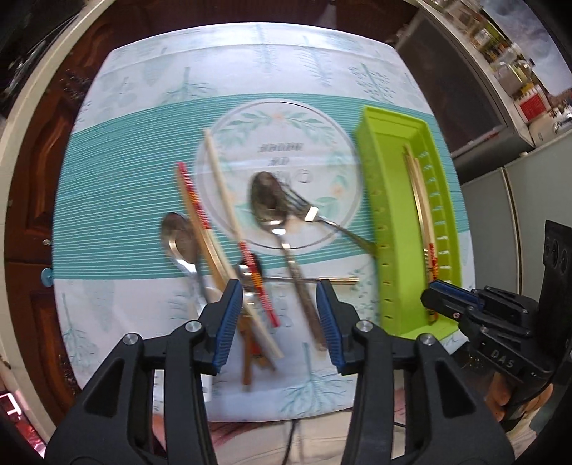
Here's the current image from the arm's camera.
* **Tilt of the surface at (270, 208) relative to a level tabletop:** 21 degrees
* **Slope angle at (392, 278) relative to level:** 86 degrees
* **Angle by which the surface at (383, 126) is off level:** 82 degrees
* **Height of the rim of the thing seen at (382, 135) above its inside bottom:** 0.05 metres
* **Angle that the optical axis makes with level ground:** 77 degrees
